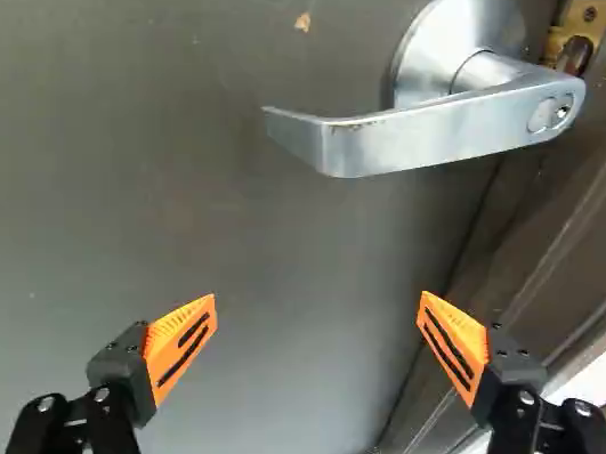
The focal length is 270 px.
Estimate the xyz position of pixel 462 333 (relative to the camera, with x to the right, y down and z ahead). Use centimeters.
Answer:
(8.0, 5.3, 13.0)

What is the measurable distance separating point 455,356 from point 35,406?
18.1 cm

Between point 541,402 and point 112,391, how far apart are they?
6.60 inches

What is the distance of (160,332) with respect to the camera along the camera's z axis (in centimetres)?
13.5

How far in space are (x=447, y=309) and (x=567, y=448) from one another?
0.070 meters

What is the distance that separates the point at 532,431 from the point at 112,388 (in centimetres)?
15.4

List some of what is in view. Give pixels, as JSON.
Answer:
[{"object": "silvery metal lever handle", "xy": [427, 130]}]

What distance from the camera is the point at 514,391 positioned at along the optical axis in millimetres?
101

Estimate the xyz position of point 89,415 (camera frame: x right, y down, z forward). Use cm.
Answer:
(-7.7, 6.8, 9.6)

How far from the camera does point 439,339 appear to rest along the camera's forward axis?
14.9cm

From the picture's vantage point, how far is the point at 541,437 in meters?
0.094

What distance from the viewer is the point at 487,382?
10.7 centimetres

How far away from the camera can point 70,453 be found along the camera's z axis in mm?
99

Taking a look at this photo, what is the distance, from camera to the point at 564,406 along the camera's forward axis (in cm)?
9.8

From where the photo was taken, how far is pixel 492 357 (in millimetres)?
113
